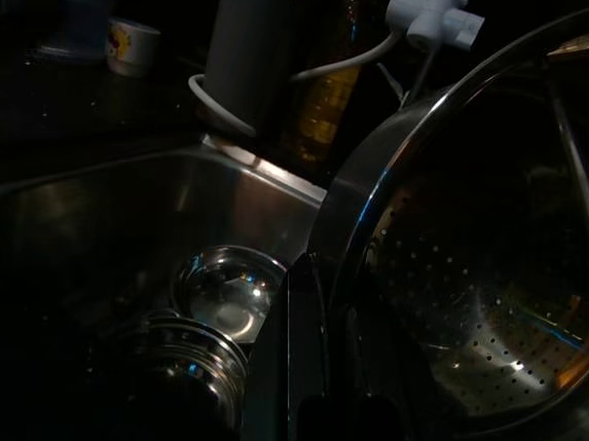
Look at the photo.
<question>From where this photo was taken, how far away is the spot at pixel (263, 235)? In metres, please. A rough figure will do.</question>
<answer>0.59 m.</answer>
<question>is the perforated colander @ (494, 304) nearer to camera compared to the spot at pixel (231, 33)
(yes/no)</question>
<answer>Yes.</answer>
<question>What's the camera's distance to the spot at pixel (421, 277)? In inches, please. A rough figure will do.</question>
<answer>6 in.</answer>
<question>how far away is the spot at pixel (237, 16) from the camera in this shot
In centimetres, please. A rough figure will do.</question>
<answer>52 cm.</answer>
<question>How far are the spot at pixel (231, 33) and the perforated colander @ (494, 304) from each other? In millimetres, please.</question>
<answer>489 mm.</answer>
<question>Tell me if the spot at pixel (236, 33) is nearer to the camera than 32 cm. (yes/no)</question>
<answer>No.</answer>
